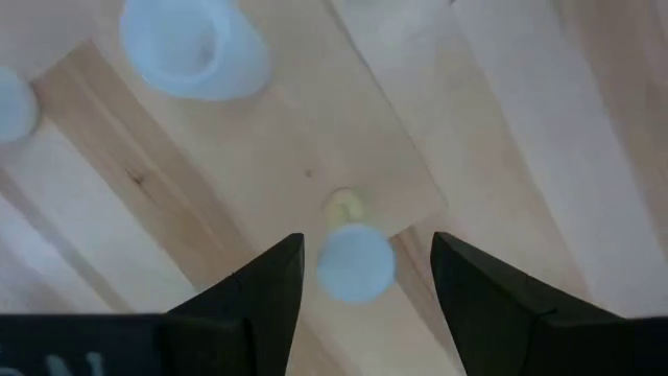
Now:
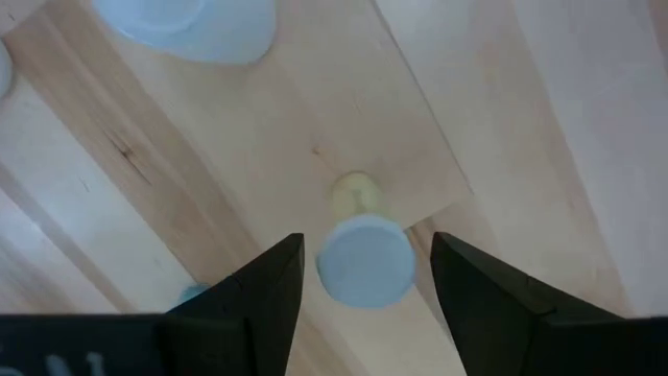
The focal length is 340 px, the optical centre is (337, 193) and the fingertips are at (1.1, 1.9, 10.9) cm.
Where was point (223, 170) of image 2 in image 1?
[227, 191]
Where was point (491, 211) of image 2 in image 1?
[465, 219]
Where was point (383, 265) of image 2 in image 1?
[369, 264]
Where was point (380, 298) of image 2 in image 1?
[366, 290]
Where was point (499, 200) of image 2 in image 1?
[472, 209]
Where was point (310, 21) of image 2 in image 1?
[301, 62]
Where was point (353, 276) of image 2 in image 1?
[343, 274]
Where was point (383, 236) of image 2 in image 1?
[369, 239]
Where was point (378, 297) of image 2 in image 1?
[365, 290]
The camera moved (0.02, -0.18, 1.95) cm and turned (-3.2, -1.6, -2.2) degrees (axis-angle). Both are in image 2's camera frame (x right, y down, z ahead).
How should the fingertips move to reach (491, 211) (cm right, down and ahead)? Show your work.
Match in image 1: (465, 219)
Lens distortion: small
Without the rotation = (465, 219) rotated by (3.2, 1.6, 2.2) degrees = (475, 205)
Disparity in x = 475 - 491 = -16 px
Pixels from centre = 475 - 337 = 138 px
Depth = (focal length * move right - pixels from centre * move ahead) / disparity = (340 * 0.02 - 138 * 1.95) / (-16) = (6.8 - 269.1) / (-16) = -262.3 / (-16) = 16.4 cm
Right of the camera = (x - centre x) * depth / focal length = (491 - 337) * 16.4 / 340 = 7.4 cm
Down from the camera = (y - centre y) * depth / focal length = (211 - 193) * 16.4 / 340 = 0.9 cm
From the fingertips = (right, down, depth) - fingertips = (7.4, 0.9, 16.4) - (1.1, 1.9, 10.9) = (6.3, -1.0, 5.5) cm
Between the fingers? no
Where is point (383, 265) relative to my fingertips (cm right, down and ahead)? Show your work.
Match in image 1: (369, 264)
Lens distortion: small
Without the rotation = (369, 264) rotated by (3.2, 1.6, 2.2) degrees = (376, 246)
Disparity in y = 246 - 265 = -19 px
Pixels from centre = 246 - 193 = 53 px
Depth = (focal length * move down - pixels from centre * move ahead) / disparity = (340 * (-0.18) - 53 * 1.95) / (-19) = (-61.2 - 103.35) / (-19) = -164.55 / (-19) = 8.7 cm
Right of the camera = (x - centre x) * depth / focal length = (383 - 337) * 8.7 / 340 = 1.2 cm
Down from the camera = (y - centre y) * depth / focal length = (265 - 193) * 8.7 / 340 = 1.8 cm
From the fingertips = (right, down, depth) - fingertips = (1.2, 1.8, 8.7) - (1.1, 1.9, 10.9) = (0.1, -0.1, -2.2) cm
Between the fingers? yes
